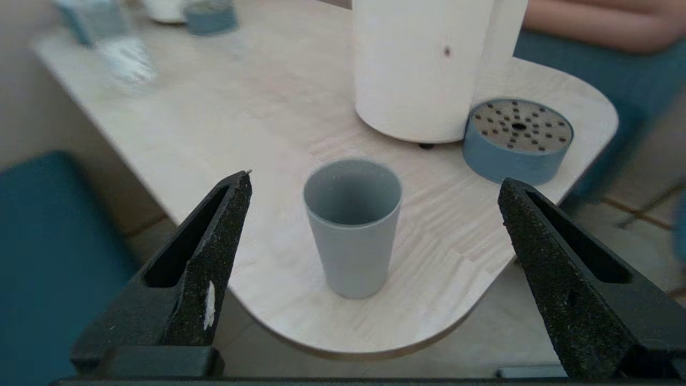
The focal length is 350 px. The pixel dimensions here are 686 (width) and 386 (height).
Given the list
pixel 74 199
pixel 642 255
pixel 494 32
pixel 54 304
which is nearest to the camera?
pixel 494 32

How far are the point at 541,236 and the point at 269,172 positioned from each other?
438 mm

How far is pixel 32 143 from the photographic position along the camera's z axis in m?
1.054

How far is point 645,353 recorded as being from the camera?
0.066m

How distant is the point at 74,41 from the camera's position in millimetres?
950

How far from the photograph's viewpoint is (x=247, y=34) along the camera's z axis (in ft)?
3.020

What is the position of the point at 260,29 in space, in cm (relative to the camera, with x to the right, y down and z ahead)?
(-23.0, -45.0, 94.4)

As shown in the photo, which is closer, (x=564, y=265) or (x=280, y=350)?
(x=564, y=265)

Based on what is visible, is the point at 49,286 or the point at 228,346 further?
the point at 228,346

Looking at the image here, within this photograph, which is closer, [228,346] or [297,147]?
[297,147]

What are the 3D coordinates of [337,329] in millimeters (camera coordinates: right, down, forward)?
(-7, 122, 321)

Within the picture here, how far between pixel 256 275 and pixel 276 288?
0.029 meters

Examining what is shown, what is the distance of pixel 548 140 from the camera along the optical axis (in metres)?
0.425

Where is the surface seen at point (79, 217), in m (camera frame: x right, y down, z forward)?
(-0.689, 0.057, 0.898)

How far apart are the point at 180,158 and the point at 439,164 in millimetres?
388

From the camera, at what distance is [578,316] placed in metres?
0.083

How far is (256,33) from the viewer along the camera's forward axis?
92.2 centimetres

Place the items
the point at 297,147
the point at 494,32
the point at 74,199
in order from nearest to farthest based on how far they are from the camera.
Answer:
the point at 494,32 < the point at 297,147 < the point at 74,199

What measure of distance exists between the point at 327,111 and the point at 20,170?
1026 mm

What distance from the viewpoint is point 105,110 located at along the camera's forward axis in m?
0.670

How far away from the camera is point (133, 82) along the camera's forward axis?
2.236 ft

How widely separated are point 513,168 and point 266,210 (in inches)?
12.06

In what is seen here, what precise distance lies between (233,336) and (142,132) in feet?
2.244
